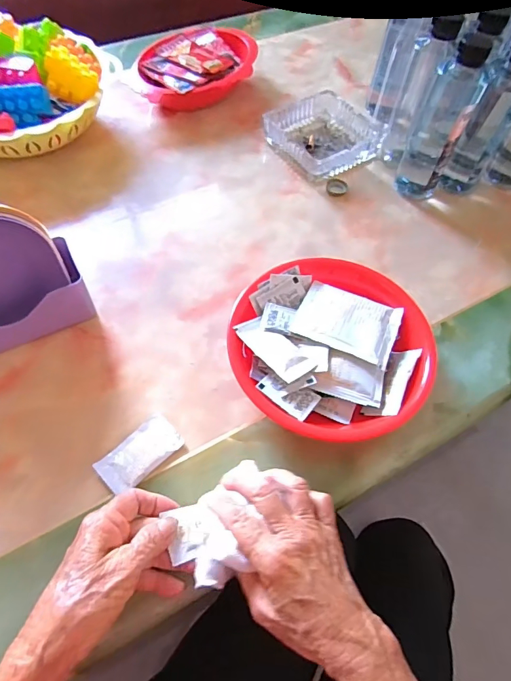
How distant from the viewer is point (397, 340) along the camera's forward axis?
42.8 cm

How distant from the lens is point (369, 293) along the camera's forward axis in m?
0.45

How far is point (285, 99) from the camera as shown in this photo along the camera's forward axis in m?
0.66

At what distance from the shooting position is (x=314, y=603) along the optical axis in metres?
0.28

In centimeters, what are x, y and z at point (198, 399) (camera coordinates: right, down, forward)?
(-5.4, 5.6, 41.5)

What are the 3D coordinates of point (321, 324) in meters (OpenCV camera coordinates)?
(0.064, -0.016, 0.423)

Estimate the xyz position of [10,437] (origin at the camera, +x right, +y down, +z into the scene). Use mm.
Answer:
(-216, 86, 384)

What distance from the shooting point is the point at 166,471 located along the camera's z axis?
37.9 cm

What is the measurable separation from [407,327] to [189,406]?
8.89 inches

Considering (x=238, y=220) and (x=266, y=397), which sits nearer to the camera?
(x=266, y=397)

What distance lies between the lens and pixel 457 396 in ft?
1.40

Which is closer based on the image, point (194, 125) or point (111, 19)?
point (194, 125)

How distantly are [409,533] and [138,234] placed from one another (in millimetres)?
444

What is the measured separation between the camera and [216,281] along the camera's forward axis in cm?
48.6

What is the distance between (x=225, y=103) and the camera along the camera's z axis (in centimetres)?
64.6

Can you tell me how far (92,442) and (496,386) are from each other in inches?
15.27

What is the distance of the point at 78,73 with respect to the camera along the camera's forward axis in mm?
520

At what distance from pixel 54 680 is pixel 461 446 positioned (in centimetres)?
89.2

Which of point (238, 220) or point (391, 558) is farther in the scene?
point (238, 220)

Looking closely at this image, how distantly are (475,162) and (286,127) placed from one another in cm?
25.3

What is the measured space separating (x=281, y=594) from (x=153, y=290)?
316mm

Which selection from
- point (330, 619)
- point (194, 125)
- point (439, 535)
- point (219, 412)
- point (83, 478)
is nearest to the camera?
point (330, 619)

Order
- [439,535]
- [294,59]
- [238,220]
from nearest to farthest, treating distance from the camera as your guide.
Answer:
[238,220] → [294,59] → [439,535]
